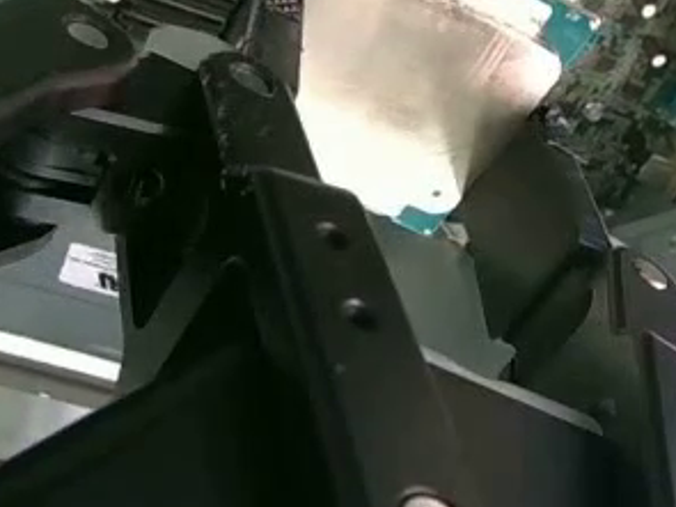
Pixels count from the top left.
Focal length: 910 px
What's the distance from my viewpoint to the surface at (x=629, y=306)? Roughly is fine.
4 inches
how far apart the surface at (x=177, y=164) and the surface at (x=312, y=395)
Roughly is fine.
2 inches
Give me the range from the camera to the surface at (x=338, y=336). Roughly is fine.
3 inches
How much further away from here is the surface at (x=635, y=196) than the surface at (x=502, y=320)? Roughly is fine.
9 inches
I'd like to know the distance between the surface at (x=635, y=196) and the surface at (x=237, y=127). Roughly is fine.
12 inches
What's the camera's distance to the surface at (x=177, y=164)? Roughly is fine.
4 inches
